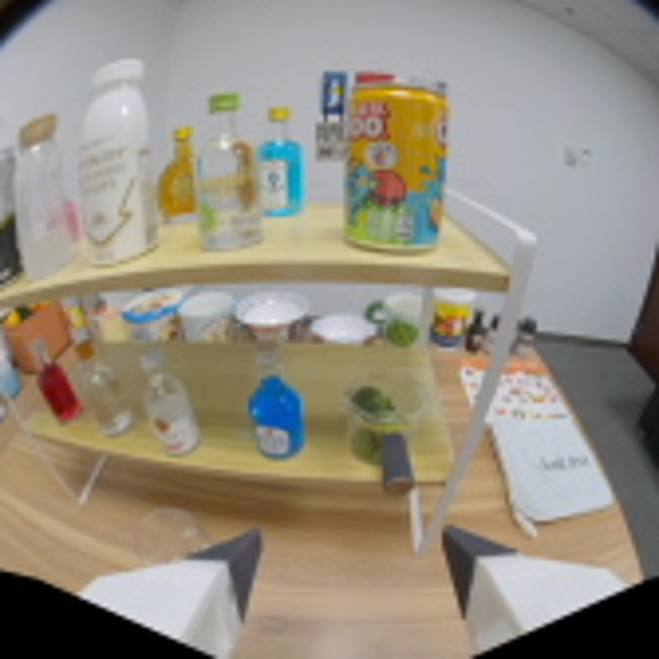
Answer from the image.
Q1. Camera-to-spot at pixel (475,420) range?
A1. 8.1 inches.

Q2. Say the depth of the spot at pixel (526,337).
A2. 26.0 inches.

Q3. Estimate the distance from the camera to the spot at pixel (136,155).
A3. 6.8 inches.

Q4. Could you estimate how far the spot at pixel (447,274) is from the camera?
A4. 6.5 inches.

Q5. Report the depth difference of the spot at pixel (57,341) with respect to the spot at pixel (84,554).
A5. 15.9 inches.

